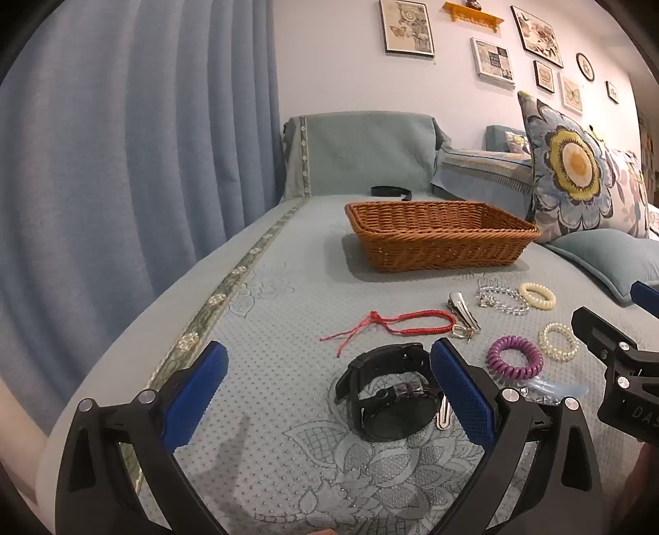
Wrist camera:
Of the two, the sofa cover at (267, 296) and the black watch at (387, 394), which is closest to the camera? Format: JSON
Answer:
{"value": "black watch"}
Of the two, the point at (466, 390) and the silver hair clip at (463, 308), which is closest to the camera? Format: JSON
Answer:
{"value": "point at (466, 390)"}
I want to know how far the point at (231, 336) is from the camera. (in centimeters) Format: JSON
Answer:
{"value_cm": 23.3}
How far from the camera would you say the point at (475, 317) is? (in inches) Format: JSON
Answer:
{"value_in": 8.8}
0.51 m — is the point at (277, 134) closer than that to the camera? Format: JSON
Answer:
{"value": false}
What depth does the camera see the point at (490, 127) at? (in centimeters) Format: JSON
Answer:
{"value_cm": 113.8}
